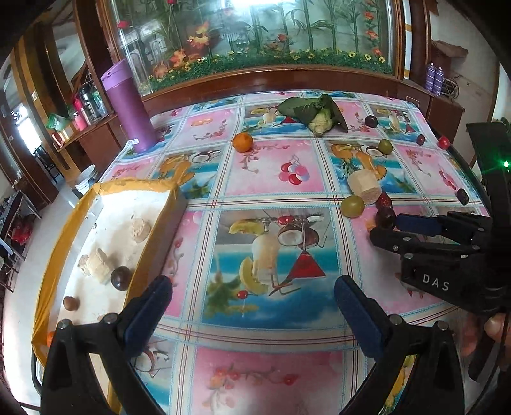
Q: A person stands across from the camera looking straight at it. To that person, is the orange at (242, 141) on the left or right side of the green round fruit at (352, 206)?
A: right
Q: If the arm carries something sideways from the green round fruit at (352, 206) to the purple flask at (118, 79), which direction does it move across the picture, left or right?
A: left
Q: To swap the purple flask and the dark purple fruit at (371, 121), which way should someone at the camera slide the purple flask, right or left?
A: right
Q: With focus locked on the green round fruit at (352, 206), does the dark purple fruit at (371, 121) sit in front of the focus or behind the focus?
A: behind the focus
Q: If you set aside whichever of the dark purple fruit at (371, 121) and the green round fruit at (352, 206) is farther from the camera, is the dark purple fruit at (371, 121) what remains?
A: no
Q: Would nudging the orange at (242, 141) leftward in the camera's view give it more room from the dark purple fruit at (371, 121)?
A: yes
